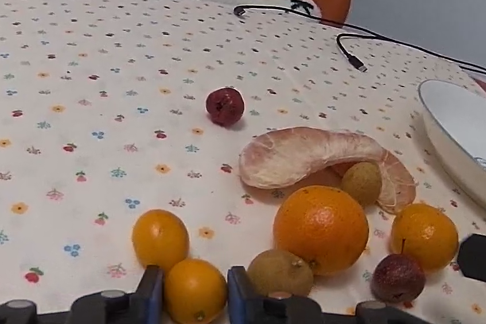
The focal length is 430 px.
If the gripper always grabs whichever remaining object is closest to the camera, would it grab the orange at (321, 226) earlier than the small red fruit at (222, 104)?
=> yes
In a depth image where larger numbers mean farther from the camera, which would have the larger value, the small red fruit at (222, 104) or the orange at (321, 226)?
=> the small red fruit
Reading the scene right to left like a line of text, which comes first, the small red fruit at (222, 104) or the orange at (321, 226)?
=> the orange
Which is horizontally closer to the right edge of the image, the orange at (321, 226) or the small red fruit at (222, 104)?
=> the orange
